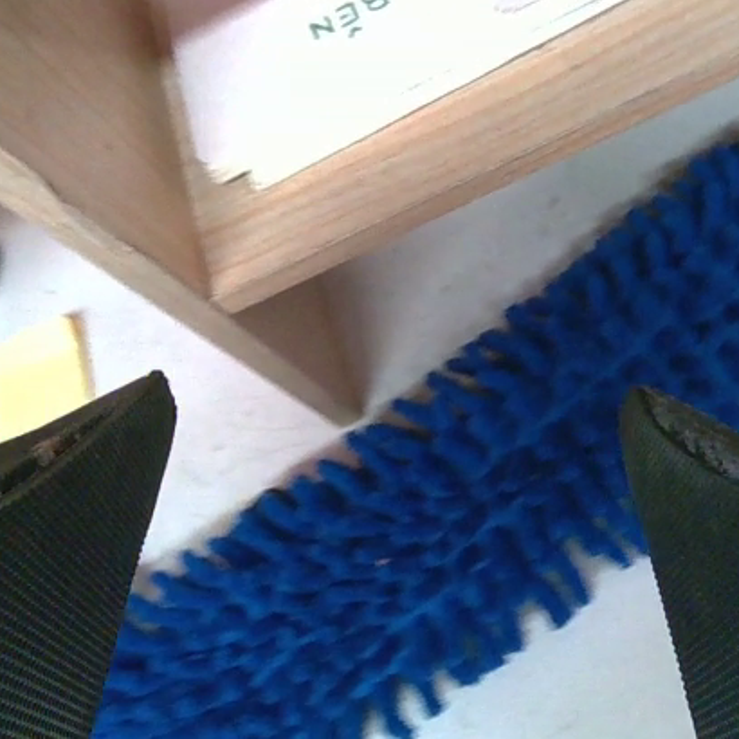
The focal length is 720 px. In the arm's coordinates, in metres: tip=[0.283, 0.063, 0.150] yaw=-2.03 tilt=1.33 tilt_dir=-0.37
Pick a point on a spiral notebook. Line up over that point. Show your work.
Spiral notebook: at (330, 0)
Spot straight below the gripper: (503, 494)
Gap right in the picture ≈ -0.024 m
Gap up in the picture ≈ 0.128 m
Picture right, in the arm's axes = (cos(yaw), sin(yaw)) = (cos(-2.03), sin(-2.03)) = (-0.443, -0.896)
Picture up, in the arm's axes = (-sin(yaw), cos(yaw)) = (0.896, -0.443)
Move = gap right × picture right + gap up × picture up = -0.024 × (-0.443, -0.896) + 0.128 × (0.896, -0.443) = (0.125, -0.035) m
New position = tip + move = (0.283, 0.063) + (0.125, -0.035) = (0.408, 0.028) m
Distance to move = √(0.125² + (-0.035)²) = 0.130 m
Lined up to begin with (within 0.02 m)? 0.130 ≥ 0.02, so no
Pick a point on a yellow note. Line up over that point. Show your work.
Yellow note: at (38, 370)
Spot straight below the gripper: (503, 494)
Gap right in the picture ≈ -0.242 m
Gap up in the picture ≈ 0.078 m
Picture right, in the arm's axes = (cos(yaw), sin(yaw)) = (cos(-2.03), sin(-2.03)) = (-0.443, -0.896)
Picture up, in the arm's axes = (-sin(yaw), cos(yaw)) = (0.896, -0.443)
Move = gap right × picture right + gap up × picture up = -0.242 × (-0.443, -0.896) + 0.078 × (0.896, -0.443) = (0.177, 0.182) m
New position = tip + move = (0.283, 0.063) + (0.177, 0.182) = (0.460, 0.245) m
Distance to move = √(0.177² + 0.182²) = 0.254 m
Lined up to begin with (within 0.02 m)? 0.254 ≥ 0.02, so no
